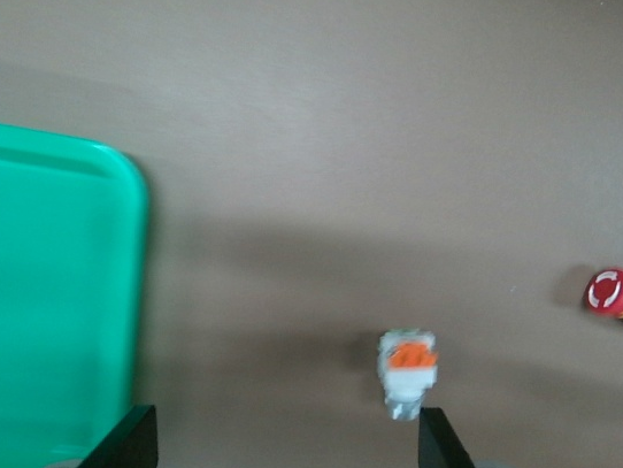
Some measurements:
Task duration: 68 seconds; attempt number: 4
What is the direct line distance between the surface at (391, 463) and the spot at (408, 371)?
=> 9.7 cm
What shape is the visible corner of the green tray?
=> The visible corner of the green tray is rounded.
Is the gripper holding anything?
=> No, the gripper does not appear to be holding anything.
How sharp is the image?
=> Slightly blurry and soft.
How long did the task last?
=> The task lasted 68 seconds.
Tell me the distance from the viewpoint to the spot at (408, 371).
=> 34.7 cm
